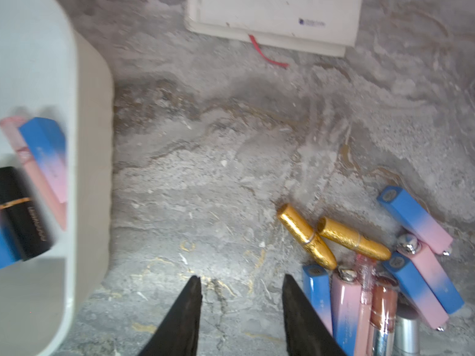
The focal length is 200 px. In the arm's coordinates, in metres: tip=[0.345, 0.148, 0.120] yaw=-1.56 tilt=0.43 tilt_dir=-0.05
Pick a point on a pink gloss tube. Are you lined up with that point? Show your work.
Pink gloss tube: pixel (9, 124)
Going straight down, the gripper lands at: (241, 220)
Offset right in the picture ≈ -0.198 m
Offset up in the picture ≈ 0.083 m
Picture right, in the arm's axes = (cos(yaw), sin(yaw)) = (cos(-1.56), sin(-1.56)) = (0.011, -1.000)
Picture up, in the arm's axes = (-sin(yaw), cos(yaw)) = (1.000, 0.011)
Move = offset right · picture right + offset up · picture up = -0.198 · (0.011, -1.000) + 0.083 · (1.000, 0.011) = (0.081, 0.199) m
Target = tip + move = (0.345, 0.148) + (0.081, 0.199) = (0.426, 0.347) m
Length of the move = √(0.081² + 0.199²) = 0.215 m
Lined up (within 0.02 m)? 0.215 ≥ 0.02, so no
